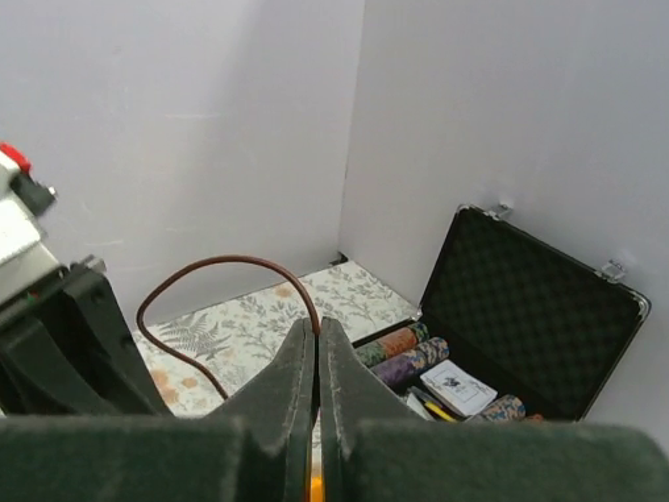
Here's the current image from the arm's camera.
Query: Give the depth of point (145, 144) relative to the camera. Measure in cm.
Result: 75.6 cm
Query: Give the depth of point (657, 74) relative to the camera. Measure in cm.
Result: 59.2 cm
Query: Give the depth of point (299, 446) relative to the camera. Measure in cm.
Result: 6.1 cm
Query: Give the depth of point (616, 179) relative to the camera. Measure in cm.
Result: 65.3 cm
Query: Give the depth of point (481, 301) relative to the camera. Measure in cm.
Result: 80.4 cm
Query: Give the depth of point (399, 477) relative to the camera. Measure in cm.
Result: 3.1 cm
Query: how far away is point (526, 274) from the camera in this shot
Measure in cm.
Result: 74.5 cm
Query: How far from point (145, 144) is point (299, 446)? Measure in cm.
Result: 76.8 cm
